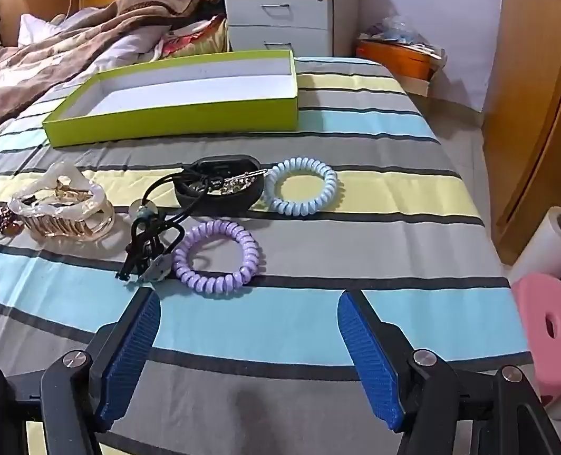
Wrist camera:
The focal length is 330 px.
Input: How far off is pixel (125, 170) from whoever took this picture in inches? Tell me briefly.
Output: 10.1 inches, roughly.
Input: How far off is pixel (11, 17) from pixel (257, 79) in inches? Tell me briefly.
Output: About 98.1 inches, straight-line.
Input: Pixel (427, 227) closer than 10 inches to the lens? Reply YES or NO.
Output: YES
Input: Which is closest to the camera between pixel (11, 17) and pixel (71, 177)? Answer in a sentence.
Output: Pixel (71, 177) is closest.
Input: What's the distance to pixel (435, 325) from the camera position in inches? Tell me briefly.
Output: Depth: 6.1 inches.
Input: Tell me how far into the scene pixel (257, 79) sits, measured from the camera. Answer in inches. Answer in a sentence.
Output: The depth is 14.7 inches.
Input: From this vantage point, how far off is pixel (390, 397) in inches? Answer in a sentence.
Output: It's 2.8 inches away.
